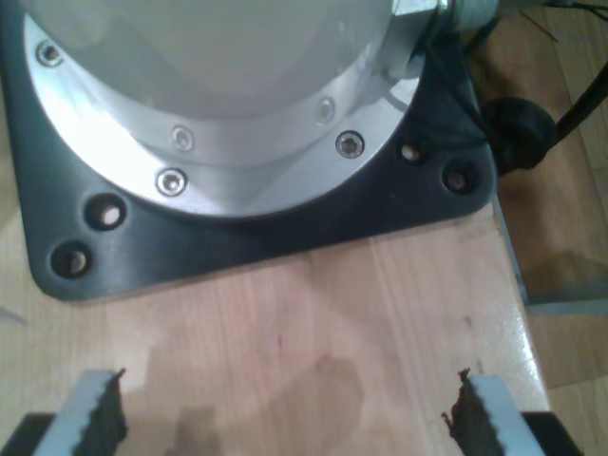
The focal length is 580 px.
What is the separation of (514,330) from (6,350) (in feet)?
0.511

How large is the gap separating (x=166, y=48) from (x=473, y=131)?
0.111 metres

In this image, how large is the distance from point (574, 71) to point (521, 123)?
0.886 meters

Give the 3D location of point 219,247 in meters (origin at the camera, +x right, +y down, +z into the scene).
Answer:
(-0.026, 0.005, 0.178)

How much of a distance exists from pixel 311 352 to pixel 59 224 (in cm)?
8.6

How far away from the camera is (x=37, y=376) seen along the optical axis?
0.175m

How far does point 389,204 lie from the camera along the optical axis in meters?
0.183

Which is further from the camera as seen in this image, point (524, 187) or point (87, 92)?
point (524, 187)

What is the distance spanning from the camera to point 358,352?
180 millimetres

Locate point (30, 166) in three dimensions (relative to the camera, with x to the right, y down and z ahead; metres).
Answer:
(-0.084, -0.020, 0.178)

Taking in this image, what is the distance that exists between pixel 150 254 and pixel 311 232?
0.050 meters

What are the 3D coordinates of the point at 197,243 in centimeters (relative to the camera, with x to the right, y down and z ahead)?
(-3.3, 0.3, 17.8)

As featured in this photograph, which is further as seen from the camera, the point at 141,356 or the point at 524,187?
the point at 524,187

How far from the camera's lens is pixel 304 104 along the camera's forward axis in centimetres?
15.1

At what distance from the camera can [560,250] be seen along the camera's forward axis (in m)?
0.911

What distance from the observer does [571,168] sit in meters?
0.926

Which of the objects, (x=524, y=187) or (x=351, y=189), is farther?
(x=524, y=187)

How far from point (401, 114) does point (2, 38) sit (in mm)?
128

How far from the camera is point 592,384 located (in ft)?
2.950

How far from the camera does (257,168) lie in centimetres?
17.0

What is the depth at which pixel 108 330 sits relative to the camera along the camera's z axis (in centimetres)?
17.8
